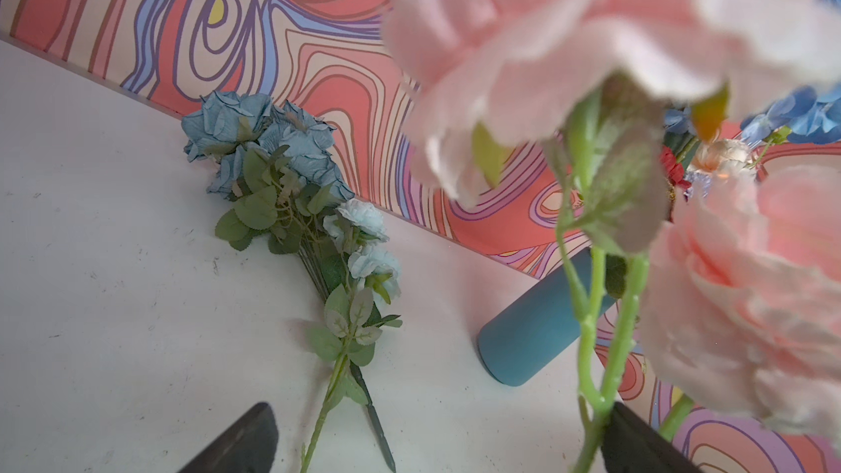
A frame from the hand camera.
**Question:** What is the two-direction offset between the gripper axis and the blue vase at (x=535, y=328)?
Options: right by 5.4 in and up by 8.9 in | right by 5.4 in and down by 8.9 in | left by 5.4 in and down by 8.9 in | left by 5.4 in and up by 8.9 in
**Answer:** right by 5.4 in and down by 8.9 in

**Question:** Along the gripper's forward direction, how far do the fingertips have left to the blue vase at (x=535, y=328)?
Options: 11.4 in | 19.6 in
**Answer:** 11.4 in

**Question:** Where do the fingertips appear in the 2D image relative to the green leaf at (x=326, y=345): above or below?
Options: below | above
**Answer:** below

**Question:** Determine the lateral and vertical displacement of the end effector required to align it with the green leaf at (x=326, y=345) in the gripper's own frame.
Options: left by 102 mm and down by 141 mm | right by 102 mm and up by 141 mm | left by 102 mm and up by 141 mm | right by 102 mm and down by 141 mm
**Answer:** left by 102 mm and down by 141 mm

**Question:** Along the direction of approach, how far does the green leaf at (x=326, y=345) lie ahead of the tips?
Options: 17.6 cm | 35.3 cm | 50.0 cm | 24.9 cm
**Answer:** 17.6 cm

